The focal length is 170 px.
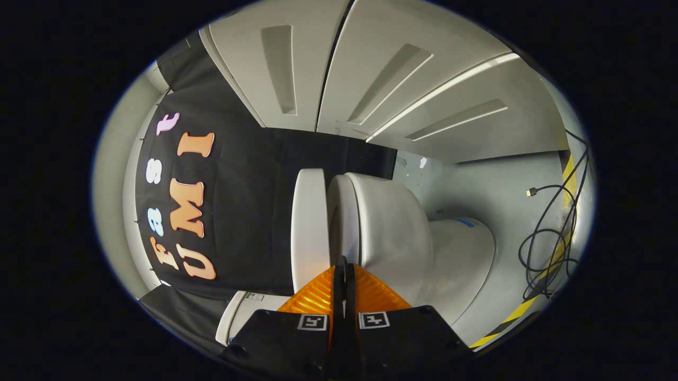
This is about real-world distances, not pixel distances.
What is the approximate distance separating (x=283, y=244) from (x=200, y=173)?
733mm

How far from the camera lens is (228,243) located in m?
0.887

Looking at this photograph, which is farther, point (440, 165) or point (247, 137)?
point (247, 137)

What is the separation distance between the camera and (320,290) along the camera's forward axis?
0.102m

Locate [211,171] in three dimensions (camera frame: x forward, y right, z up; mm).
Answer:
(785, -785, 174)

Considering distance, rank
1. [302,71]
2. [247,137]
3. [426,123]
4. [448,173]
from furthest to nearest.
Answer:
[247,137] → [448,173] → [426,123] → [302,71]

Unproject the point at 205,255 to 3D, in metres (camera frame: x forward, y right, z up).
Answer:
(0.845, -0.970, -0.459)

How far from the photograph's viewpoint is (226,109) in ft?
2.419

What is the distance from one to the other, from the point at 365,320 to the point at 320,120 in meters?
0.342

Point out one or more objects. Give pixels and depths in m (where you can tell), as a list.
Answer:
- tank (241, 312): 0.362 m
- seat (339, 211)
- white toilet lid (310, 227)
- bowl (394, 238)
- black cloth wall (249, 211): 0.899 m

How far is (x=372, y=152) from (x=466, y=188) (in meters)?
0.712

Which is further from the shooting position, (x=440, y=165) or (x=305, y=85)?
(x=440, y=165)

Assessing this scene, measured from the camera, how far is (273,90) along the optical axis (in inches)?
7.31

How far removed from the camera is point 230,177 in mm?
828

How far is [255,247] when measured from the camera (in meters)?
0.944

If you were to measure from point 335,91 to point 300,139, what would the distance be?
772mm

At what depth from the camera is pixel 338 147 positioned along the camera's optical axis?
95.6cm

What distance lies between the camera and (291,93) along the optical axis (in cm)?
20.1
